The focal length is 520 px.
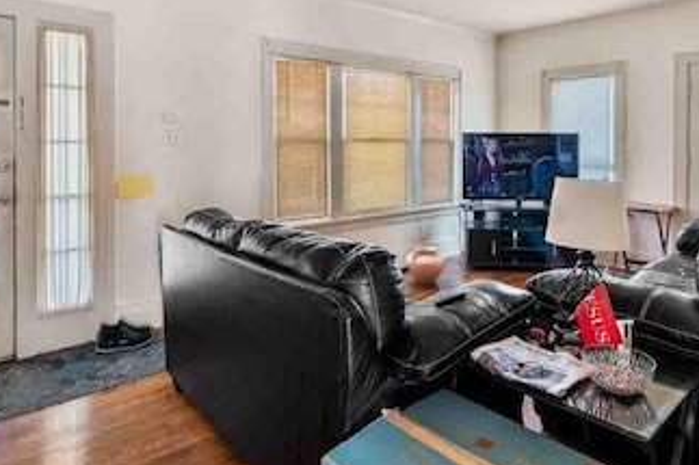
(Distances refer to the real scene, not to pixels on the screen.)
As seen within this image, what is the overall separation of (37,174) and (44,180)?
51 millimetres

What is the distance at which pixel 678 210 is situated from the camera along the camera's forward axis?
169 inches

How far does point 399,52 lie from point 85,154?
2.76 m

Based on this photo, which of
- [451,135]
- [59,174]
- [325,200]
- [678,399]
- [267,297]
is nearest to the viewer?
[678,399]

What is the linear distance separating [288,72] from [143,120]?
1.17m

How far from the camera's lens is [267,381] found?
1860 mm

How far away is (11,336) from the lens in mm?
3115

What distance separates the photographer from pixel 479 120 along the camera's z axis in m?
5.46

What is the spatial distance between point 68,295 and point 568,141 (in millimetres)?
4097

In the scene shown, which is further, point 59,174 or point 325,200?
point 325,200

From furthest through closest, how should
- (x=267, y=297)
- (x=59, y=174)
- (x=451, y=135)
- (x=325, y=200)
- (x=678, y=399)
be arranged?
(x=451, y=135), (x=325, y=200), (x=59, y=174), (x=267, y=297), (x=678, y=399)

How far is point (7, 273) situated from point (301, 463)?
87.1 inches

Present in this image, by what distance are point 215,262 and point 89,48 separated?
182 centimetres

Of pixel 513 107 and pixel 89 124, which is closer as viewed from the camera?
pixel 89 124

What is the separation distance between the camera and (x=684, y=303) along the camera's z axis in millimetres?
1675

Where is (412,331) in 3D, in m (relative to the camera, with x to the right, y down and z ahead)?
(0.20, 0.28, 1.64)

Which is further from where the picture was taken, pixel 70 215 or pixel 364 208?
pixel 364 208

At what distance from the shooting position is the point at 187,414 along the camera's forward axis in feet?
8.37

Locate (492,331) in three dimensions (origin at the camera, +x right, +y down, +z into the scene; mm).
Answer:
(493, 317, 1816)

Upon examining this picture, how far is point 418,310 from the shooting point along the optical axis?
1.82 meters

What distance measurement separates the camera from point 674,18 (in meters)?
4.03

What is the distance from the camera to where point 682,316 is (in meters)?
1.65

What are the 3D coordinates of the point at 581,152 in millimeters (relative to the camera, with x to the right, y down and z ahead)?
(2312, -820, 4928)
